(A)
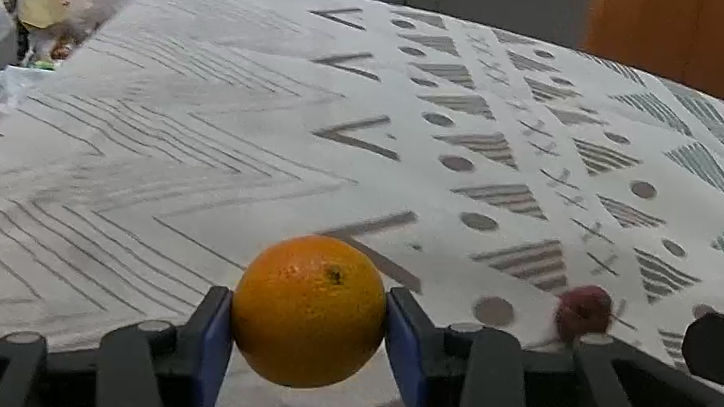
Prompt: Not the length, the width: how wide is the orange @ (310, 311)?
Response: My estimate is 3.6 centimeters.

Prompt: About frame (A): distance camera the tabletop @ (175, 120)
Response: Somewhere near 29.1 centimeters.

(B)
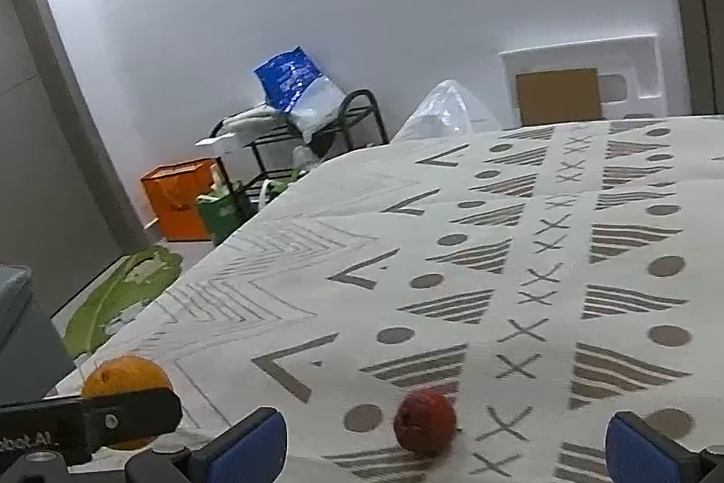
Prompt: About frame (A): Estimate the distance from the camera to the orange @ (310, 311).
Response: Approximately 13.0 centimeters.

